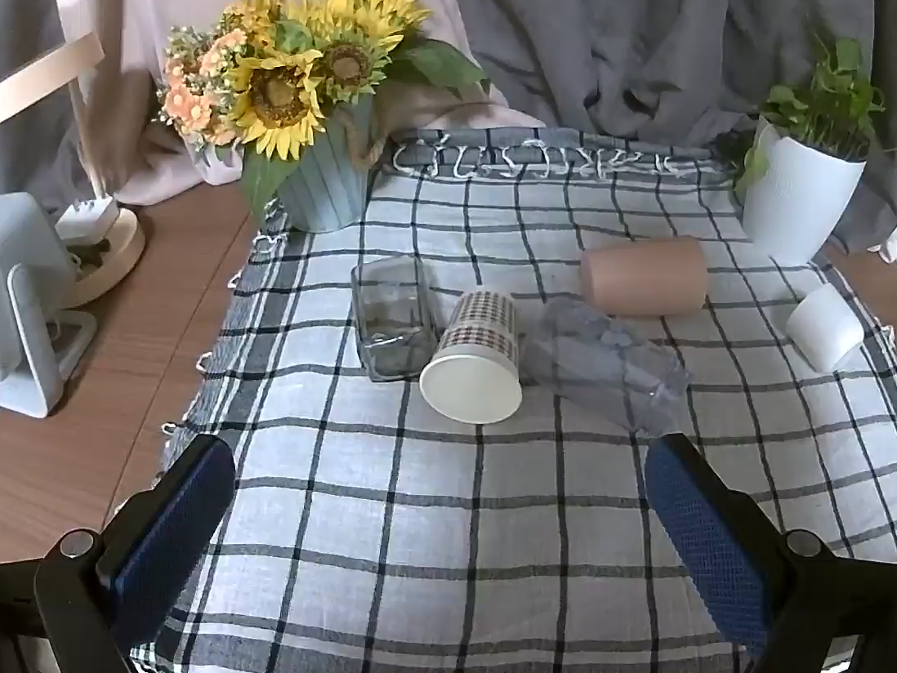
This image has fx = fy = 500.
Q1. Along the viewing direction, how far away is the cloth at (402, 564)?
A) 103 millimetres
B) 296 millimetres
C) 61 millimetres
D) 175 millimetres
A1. B

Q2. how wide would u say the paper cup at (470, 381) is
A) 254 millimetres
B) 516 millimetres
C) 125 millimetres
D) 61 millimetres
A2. D

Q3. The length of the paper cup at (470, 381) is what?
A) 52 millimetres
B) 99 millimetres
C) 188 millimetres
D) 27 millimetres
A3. B

